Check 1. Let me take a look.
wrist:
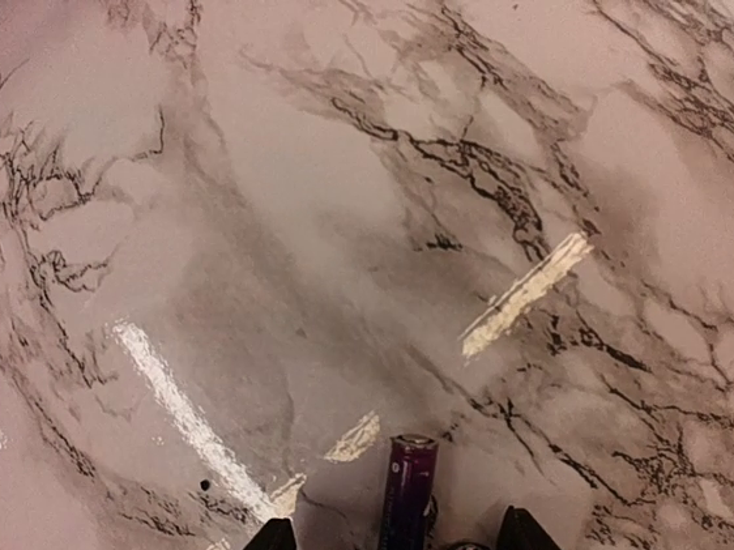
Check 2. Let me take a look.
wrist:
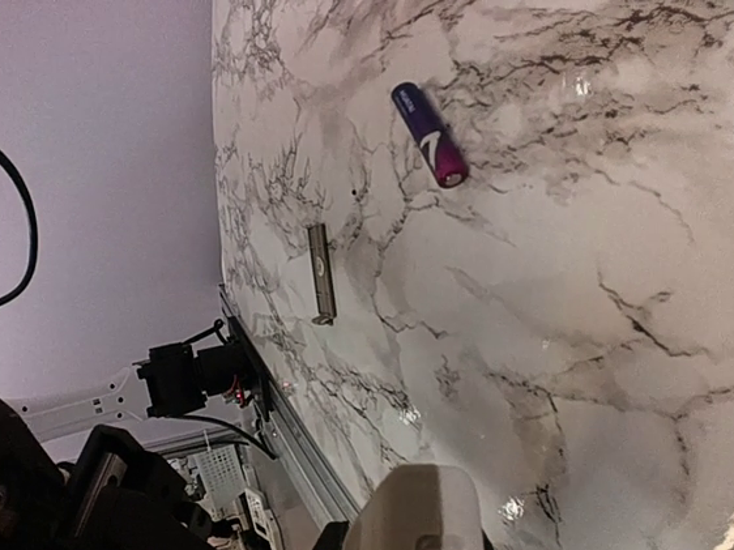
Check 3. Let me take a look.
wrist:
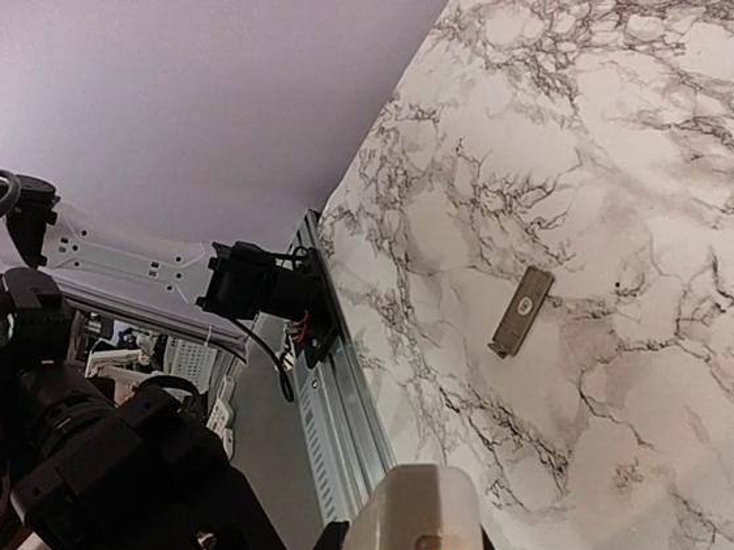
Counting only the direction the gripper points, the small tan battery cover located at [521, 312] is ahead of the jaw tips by 18.5 centimetres.
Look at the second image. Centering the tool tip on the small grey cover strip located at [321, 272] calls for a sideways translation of 4.2 centimetres left.
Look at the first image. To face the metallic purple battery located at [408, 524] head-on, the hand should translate 0.2 centimetres right and 0.7 centimetres up.
